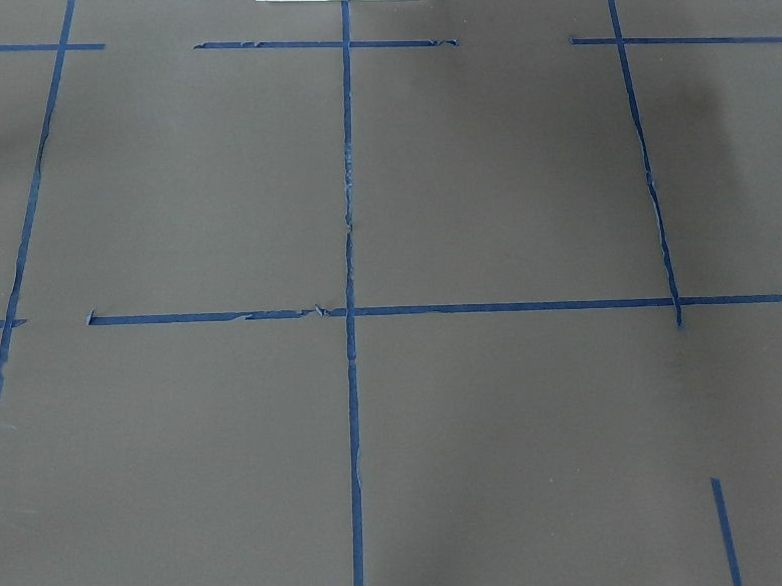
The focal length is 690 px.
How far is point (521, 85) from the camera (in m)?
0.978
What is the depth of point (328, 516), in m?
0.742
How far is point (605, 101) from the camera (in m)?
0.972
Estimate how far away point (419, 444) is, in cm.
77.9
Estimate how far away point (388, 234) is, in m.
0.876
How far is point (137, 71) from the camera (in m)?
0.962
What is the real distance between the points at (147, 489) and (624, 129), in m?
0.749
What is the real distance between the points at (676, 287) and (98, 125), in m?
0.777
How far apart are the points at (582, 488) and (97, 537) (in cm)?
51.8
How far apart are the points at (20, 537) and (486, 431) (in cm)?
50.5
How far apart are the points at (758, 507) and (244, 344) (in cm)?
59.9
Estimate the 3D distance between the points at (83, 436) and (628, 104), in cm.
81.0
